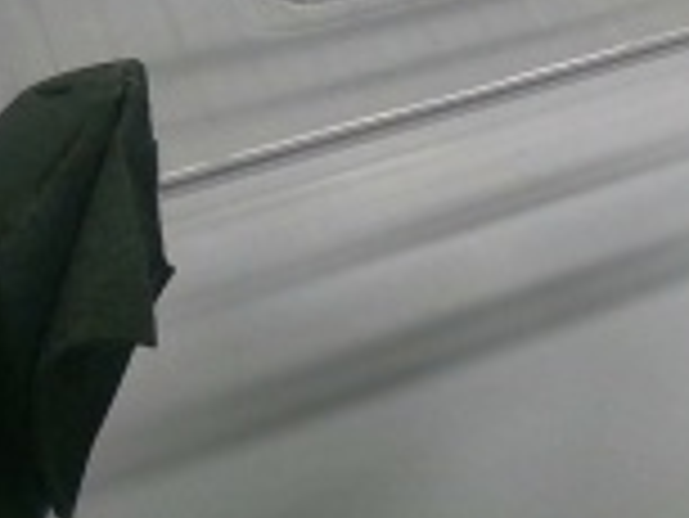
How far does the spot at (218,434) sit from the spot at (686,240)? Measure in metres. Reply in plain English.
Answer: That's roughly 0.080 metres.
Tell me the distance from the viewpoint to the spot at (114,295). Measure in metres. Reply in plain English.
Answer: Its depth is about 0.091 metres.
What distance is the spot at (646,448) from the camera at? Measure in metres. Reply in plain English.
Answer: Looks like 0.139 metres.
